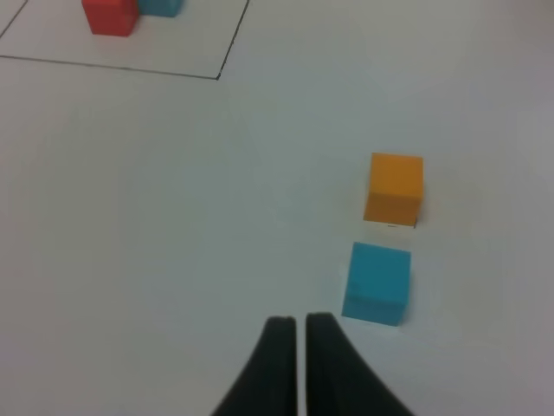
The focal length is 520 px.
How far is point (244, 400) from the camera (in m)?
0.08
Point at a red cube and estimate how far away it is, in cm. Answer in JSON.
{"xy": [112, 17], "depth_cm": 53.7}
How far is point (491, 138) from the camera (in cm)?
47.5
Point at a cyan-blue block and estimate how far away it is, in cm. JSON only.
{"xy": [377, 288], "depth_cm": 35.0}
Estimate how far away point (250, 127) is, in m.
0.48
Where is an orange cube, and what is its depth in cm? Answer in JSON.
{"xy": [395, 197], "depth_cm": 39.4}
